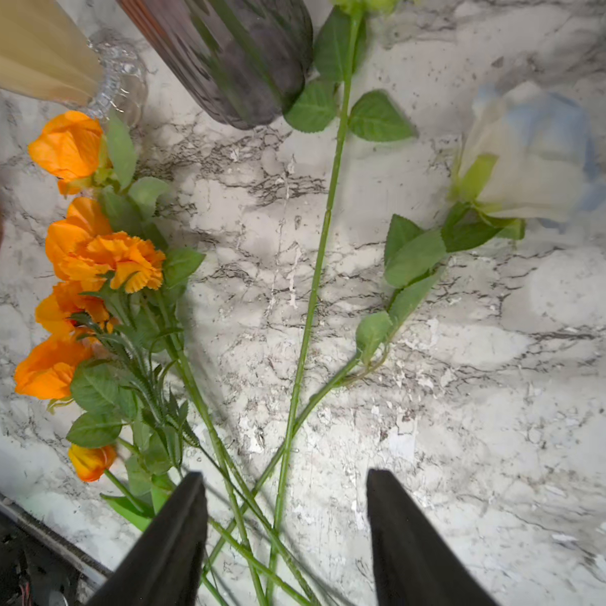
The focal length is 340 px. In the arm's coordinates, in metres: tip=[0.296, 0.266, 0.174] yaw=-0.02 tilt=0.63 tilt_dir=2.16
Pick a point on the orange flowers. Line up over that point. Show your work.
Orange flowers: at (105, 256)
Spot straight below the gripper: (368, 385)
Offset right in the image ≈ -0.177 m
Offset up in the image ≈ 0.086 m
Image right, in the arm's axes = (cos(yaw), sin(yaw)) = (cos(-0.02), sin(-0.02)) = (1.000, -0.020)
Image up, in the arm's axes = (-sin(yaw), cos(yaw)) = (0.020, 1.000)
Move = offset right · image right + offset up · image up = -0.177 · (1.000, -0.020) + 0.086 · (0.020, 1.000) = (-0.175, 0.090) m
Goal = tip + move = (0.296, 0.266) + (-0.175, 0.090) = (0.121, 0.356) m
Length of the move = √((-0.175)² + 0.090²) = 0.197 m
Lined up before the move (within 0.02 m)? 0.197 ≥ 0.02, so no
